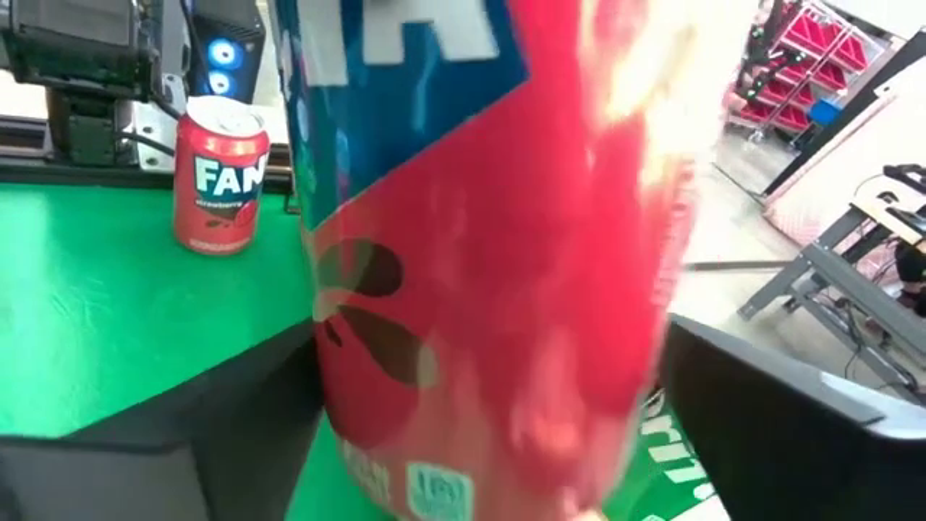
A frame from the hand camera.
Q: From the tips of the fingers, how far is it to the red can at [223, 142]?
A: Around 30.9 cm
